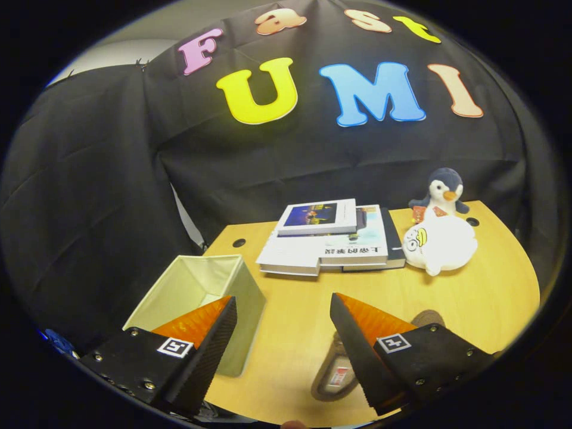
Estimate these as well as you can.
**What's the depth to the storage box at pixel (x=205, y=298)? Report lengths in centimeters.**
47.2 cm

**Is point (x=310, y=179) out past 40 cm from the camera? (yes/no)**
Yes

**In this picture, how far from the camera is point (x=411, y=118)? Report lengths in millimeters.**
512 mm

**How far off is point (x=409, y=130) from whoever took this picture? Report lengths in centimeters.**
54.2 cm

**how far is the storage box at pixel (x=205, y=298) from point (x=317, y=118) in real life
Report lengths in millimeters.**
771 mm

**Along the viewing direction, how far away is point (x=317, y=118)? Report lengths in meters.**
0.632 m

